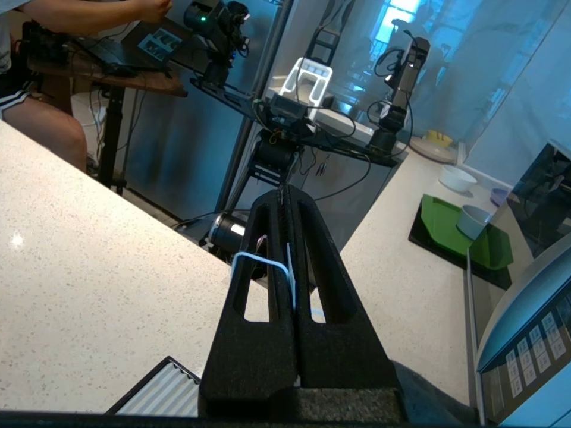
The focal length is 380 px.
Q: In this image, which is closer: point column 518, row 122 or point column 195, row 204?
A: point column 518, row 122
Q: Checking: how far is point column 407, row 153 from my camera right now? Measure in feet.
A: 4.7
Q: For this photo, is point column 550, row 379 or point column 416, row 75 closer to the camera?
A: point column 550, row 379
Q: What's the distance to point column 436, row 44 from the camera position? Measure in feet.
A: 5.6
